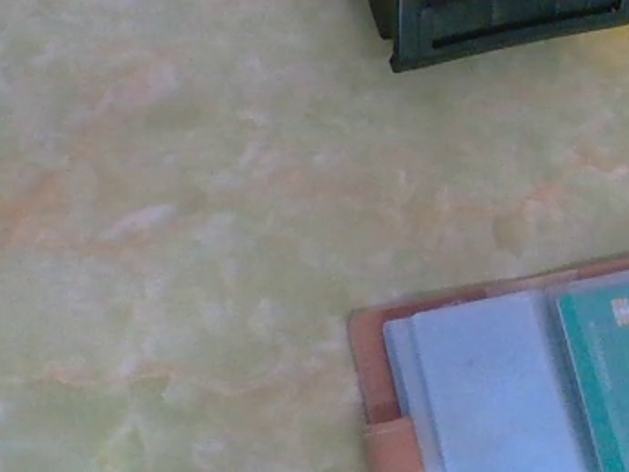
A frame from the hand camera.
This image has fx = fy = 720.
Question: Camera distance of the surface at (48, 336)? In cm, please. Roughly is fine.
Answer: I'd say 27 centimeters.

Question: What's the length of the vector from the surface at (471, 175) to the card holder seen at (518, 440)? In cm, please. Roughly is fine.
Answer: Just about 11 centimeters.

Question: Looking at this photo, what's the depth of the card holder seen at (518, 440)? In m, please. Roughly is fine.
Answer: About 0.28 meters.

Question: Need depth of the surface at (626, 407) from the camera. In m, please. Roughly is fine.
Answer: It's 0.29 meters away.

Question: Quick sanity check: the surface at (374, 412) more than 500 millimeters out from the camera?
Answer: no

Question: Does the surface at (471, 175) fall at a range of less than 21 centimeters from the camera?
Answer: no

